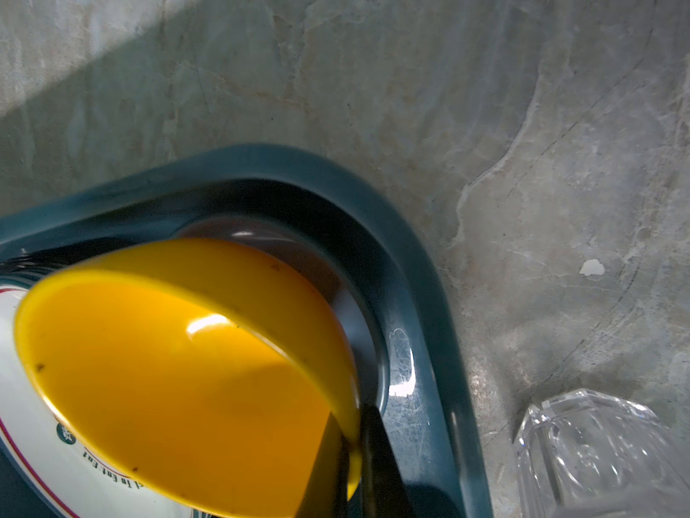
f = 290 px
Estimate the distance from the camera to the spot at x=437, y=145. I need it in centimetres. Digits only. 12.4
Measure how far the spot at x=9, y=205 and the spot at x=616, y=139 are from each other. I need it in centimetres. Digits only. 36.1
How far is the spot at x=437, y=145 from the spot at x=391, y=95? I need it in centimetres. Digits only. 2.8
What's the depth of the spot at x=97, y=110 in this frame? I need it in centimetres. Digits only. 17.1
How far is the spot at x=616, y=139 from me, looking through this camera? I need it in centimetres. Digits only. 10.5
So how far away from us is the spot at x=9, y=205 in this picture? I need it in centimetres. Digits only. 21.7
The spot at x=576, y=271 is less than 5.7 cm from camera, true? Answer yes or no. no
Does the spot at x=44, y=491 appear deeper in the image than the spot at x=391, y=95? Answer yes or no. yes
